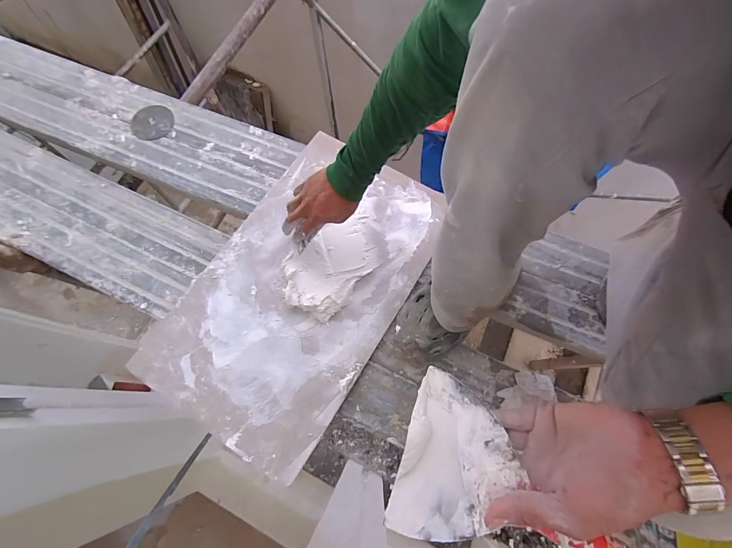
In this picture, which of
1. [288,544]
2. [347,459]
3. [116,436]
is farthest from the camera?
[347,459]

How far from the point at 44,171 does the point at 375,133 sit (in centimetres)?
75.3

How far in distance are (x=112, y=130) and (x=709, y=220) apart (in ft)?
3.432

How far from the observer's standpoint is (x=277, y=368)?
1.914 feet

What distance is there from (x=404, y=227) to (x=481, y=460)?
458 mm

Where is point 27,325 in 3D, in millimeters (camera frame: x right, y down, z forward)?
(-1367, 209, 1362)

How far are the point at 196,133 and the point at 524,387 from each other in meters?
0.858

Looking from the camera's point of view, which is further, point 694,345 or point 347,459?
point 347,459

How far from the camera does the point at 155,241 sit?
673mm

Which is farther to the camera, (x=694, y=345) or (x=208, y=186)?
(x=208, y=186)

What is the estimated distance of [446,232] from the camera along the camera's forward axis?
352 mm

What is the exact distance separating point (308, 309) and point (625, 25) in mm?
530

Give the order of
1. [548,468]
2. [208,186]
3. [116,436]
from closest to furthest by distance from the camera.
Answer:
1. [548,468]
2. [208,186]
3. [116,436]

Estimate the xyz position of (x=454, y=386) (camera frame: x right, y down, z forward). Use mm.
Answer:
(83, 106, 317)

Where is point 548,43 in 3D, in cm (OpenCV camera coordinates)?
(8.9, -11.2, 16.5)

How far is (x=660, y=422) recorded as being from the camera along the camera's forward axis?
246mm

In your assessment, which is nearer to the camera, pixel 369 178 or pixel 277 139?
pixel 369 178

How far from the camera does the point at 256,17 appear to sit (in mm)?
994

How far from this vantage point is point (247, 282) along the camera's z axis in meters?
0.634

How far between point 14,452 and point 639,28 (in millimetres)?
1029

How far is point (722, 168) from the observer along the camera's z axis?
12.08 inches

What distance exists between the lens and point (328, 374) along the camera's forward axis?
0.580 metres

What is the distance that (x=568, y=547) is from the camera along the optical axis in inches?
9.91
